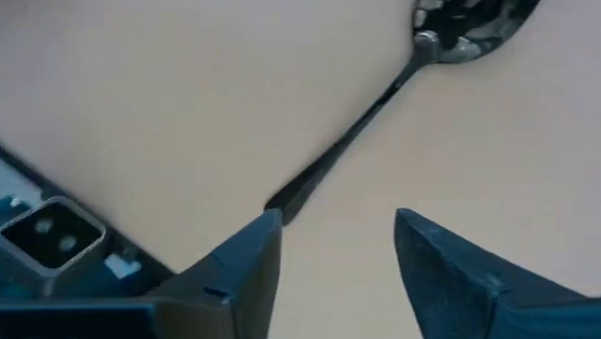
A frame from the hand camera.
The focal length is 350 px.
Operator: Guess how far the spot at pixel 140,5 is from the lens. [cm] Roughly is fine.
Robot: About 18 centimeters.
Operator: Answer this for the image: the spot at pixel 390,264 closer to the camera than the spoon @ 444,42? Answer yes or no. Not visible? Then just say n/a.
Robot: No.
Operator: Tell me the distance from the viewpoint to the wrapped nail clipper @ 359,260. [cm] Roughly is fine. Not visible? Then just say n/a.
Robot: n/a
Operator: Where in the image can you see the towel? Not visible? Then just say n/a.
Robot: n/a
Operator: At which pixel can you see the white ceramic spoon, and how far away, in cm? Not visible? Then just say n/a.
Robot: n/a
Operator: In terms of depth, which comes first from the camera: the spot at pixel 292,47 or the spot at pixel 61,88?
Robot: The spot at pixel 292,47.
